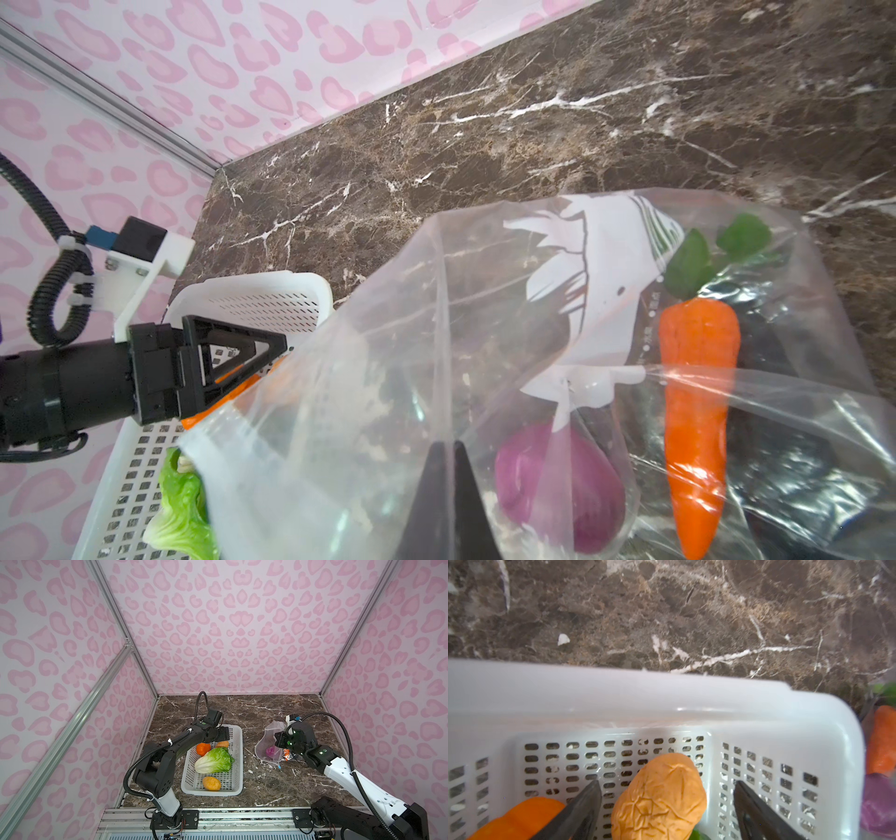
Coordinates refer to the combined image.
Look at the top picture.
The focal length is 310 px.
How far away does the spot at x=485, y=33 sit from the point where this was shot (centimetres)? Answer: 44.1 cm
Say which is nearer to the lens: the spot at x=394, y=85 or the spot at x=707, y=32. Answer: the spot at x=707, y=32
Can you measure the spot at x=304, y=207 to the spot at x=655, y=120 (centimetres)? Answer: 47.1 cm
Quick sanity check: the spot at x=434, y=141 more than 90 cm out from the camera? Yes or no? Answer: no
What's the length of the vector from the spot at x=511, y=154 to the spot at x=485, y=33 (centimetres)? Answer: 21.5 cm
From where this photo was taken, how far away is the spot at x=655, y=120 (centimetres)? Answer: 29.1 cm
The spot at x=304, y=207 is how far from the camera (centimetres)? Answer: 50.3 cm
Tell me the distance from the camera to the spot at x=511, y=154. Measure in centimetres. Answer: 35.1 cm
